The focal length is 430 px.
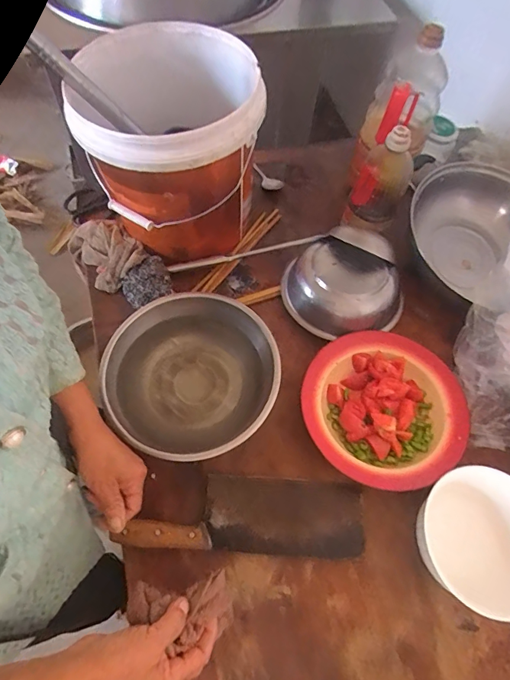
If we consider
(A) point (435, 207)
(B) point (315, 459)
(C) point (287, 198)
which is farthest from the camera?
(C) point (287, 198)

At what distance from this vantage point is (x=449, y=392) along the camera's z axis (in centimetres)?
59.5

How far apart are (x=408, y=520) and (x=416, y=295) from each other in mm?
340

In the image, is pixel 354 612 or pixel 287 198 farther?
pixel 287 198

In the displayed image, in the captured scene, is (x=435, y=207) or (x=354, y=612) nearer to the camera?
(x=354, y=612)

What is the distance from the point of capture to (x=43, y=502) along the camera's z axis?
15.66 inches

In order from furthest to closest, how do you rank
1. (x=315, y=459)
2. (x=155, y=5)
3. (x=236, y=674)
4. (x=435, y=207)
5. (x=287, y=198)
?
(x=155, y=5), (x=287, y=198), (x=435, y=207), (x=315, y=459), (x=236, y=674)

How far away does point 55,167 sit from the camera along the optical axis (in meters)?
1.480

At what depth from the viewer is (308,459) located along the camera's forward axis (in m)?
0.590

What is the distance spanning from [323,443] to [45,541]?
13.32 inches

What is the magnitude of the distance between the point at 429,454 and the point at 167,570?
36.8cm

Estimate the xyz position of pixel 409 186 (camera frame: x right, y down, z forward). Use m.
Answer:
(0.238, -0.236, 0.658)

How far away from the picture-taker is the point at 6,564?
369 millimetres

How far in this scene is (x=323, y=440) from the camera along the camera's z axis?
56.9cm

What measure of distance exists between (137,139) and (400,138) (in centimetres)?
33.9

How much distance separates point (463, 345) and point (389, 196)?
250 millimetres

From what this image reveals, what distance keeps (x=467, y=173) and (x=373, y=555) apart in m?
0.570

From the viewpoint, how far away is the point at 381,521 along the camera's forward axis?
548 millimetres

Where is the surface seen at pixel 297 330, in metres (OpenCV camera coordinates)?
(0.065, -0.014, 0.657)

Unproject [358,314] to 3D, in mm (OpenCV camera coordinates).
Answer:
(149, -36, 617)

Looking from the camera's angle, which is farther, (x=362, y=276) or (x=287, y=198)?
(x=287, y=198)

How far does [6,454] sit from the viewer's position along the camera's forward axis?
0.943ft

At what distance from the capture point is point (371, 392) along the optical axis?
1.938 feet
